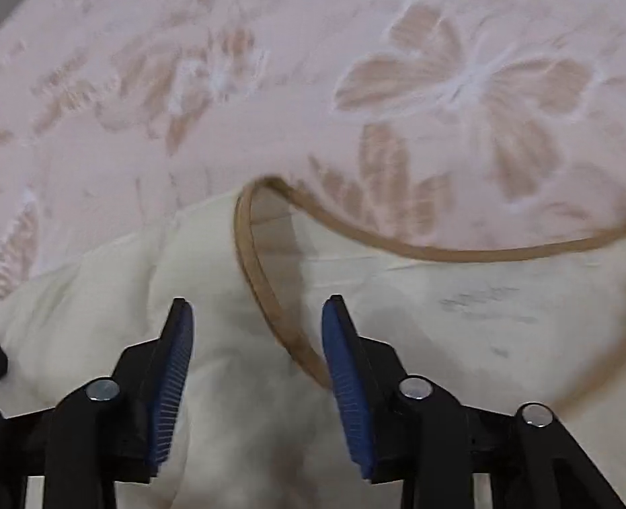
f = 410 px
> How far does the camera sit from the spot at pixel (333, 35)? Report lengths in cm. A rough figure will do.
Approximately 24 cm.
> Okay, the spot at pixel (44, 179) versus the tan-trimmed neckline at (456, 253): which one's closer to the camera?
Going with the tan-trimmed neckline at (456, 253).
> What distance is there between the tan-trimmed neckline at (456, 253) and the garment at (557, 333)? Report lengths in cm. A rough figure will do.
Best guess: 5 cm.
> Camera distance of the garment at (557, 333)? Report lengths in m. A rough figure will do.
Somewhere near 0.14 m.
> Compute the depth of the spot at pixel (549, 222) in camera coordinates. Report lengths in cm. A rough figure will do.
The spot at pixel (549, 222) sits about 16 cm away.
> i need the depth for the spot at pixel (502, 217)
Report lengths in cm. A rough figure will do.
Maybe 17 cm.
